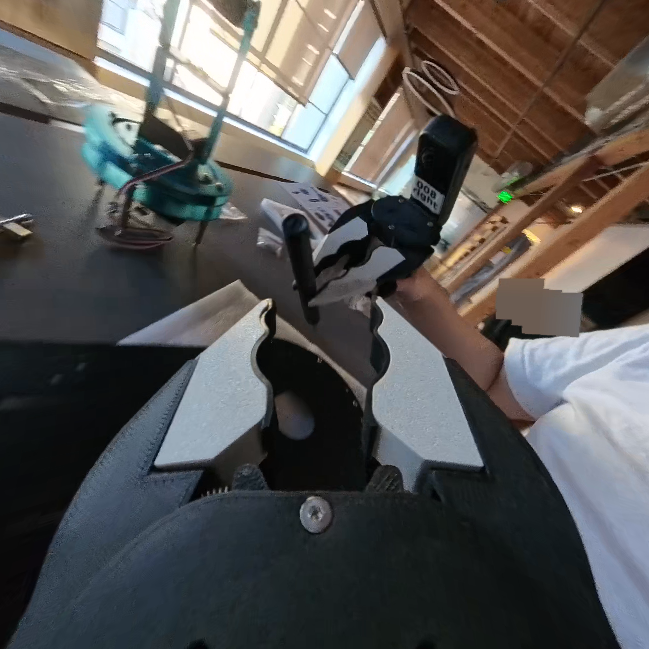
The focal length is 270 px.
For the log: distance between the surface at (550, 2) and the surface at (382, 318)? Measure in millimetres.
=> 4588
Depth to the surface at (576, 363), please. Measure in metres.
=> 0.321
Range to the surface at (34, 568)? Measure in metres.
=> 0.104
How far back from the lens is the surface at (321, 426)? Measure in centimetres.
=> 22.8
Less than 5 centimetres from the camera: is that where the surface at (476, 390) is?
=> nope
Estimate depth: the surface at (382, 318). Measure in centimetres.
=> 11.4
